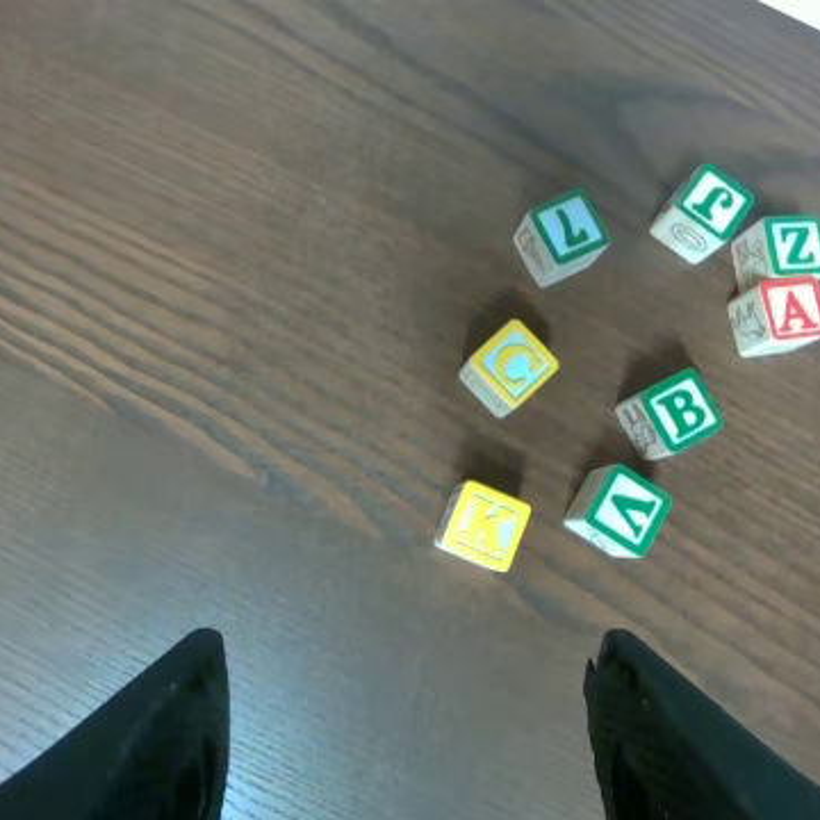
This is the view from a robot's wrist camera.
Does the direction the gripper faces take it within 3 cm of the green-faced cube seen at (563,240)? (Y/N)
N

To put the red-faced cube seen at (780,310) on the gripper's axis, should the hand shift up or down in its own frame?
In gripper coordinates, pointing straight at the red-faced cube seen at (780,310) requires the gripper to move down.

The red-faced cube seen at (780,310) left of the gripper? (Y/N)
N

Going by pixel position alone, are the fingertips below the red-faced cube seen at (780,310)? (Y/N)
Y.

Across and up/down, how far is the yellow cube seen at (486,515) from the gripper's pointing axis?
Aligning the claw with the yellow cube seen at (486,515) in gripper coordinates takes 3.4 cm right and 10.3 cm down.

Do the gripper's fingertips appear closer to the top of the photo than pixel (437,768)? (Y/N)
Y.

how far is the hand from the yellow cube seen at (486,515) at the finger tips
I'd put it at 21.7 cm.

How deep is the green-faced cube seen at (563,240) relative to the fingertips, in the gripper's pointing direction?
The green-faced cube seen at (563,240): 26.3 cm.

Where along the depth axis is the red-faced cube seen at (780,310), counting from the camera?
The camera is 33.9 cm from the red-faced cube seen at (780,310).

